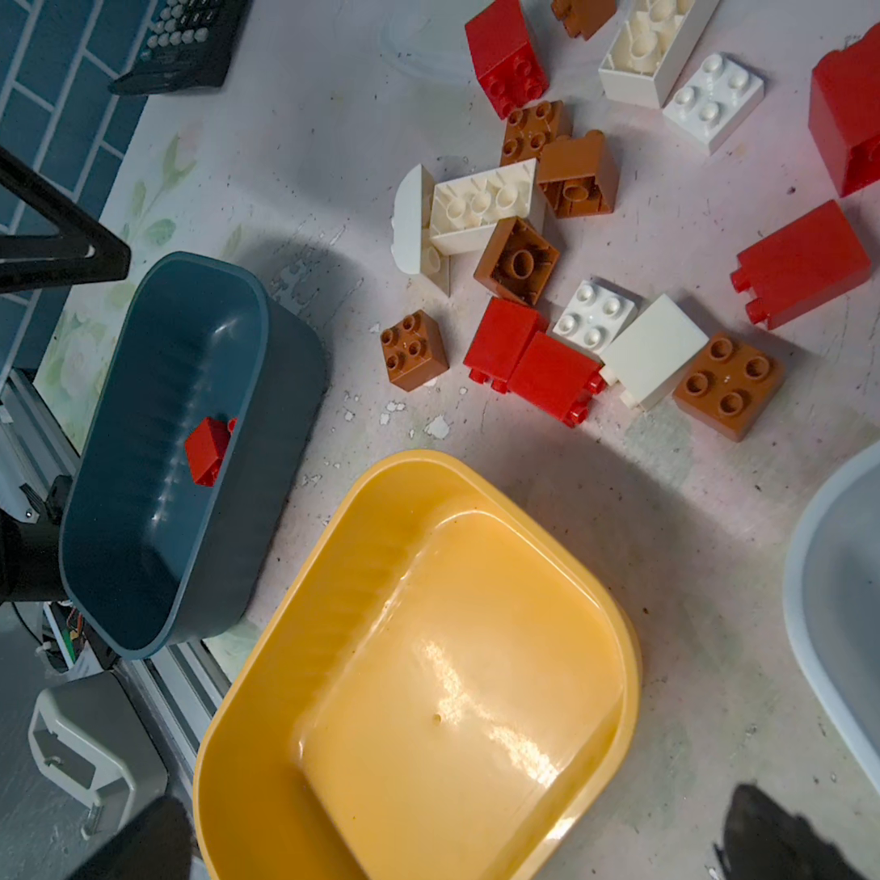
To grab the cream-white oblong lego located at [717, 98], do I steer left or right? Tell me briefly.

Hmm, right.

State the distance between the gripper fingertips and the yellow tray located at [420, 732]. Tell me briefly.

22.1cm from the fingertips.

In the picture from the camera on the wrist, what's the up/down difference between the brown brick located at [410, 341] and the gripper's direction line? Tell me briefly.

Go 2.3cm up.

Compute the lateral displacement of the brown brick located at [410, 341] from the center of the fingertips. Tell me briefly.

That's 1.7cm left.

